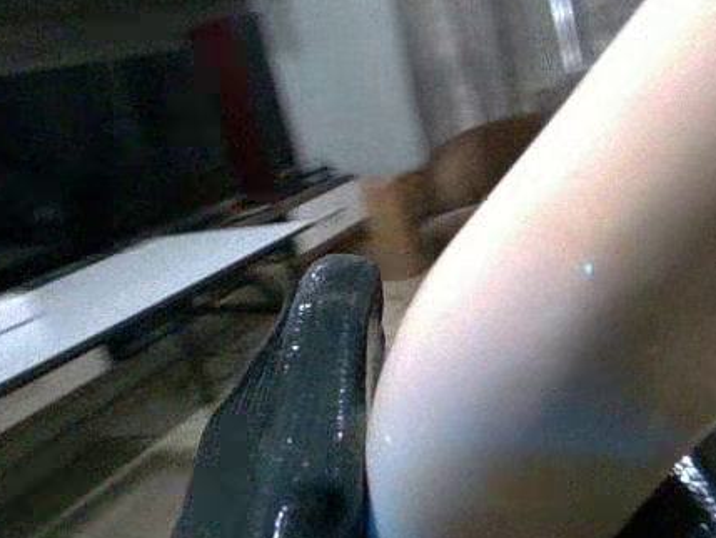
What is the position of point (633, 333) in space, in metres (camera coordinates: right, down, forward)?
(0.024, 0.006, 0.060)

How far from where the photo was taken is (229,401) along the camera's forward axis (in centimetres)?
6.9

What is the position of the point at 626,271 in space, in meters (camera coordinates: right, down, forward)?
(0.024, 0.000, 0.059)

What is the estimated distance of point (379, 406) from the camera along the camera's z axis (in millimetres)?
63

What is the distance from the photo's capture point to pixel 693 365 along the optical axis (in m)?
0.061

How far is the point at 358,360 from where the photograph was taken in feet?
0.227

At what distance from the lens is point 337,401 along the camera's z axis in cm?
6.4

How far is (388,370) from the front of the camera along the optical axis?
0.064 metres

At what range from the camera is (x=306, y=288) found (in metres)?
0.083

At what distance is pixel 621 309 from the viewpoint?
0.060 m

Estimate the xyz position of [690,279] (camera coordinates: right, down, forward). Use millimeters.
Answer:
(29, 1, 58)

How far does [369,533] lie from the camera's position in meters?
0.060
